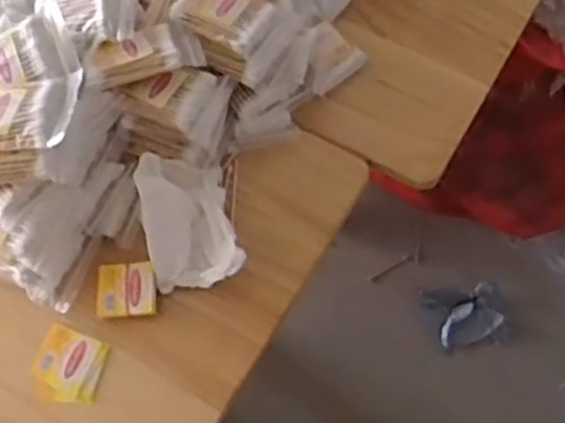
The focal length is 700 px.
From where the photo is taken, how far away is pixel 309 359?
3.347ft

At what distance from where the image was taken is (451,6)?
63.6cm

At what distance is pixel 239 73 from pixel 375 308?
23.10 inches

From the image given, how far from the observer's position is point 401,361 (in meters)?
1.02

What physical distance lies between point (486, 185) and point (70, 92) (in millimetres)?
732

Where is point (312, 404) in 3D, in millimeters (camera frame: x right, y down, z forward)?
(43, 278, 1008)

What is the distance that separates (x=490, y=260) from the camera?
43.10 inches

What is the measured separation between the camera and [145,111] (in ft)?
1.79

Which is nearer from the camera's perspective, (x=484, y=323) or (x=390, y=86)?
(x=390, y=86)

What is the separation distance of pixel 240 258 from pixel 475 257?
673 mm

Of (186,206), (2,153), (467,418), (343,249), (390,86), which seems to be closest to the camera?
(2,153)

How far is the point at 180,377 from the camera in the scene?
52.7cm

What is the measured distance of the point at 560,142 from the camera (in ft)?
3.30

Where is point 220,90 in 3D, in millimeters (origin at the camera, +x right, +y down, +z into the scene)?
(-49, -96, 558)

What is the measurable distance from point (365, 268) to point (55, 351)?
630mm

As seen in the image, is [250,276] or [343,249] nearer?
[250,276]

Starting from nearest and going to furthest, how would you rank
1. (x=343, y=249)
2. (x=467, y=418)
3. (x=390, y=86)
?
(x=390, y=86)
(x=467, y=418)
(x=343, y=249)

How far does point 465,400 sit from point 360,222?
30.7 cm

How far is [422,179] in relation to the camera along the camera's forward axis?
57.5 centimetres

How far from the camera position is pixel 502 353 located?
1.02 metres

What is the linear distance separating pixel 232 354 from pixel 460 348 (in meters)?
0.59

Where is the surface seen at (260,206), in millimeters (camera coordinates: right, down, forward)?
(-18, -4, 575)

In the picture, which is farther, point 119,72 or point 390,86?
point 390,86
